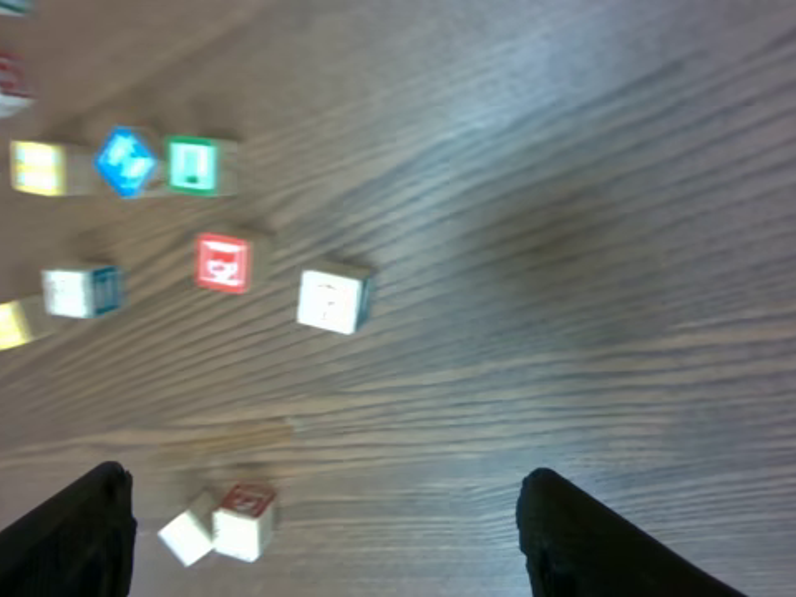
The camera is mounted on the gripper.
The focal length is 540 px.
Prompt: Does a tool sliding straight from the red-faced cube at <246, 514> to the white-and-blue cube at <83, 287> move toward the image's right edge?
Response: No

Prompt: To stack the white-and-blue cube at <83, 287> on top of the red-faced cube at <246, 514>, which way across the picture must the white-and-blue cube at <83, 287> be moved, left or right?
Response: Right

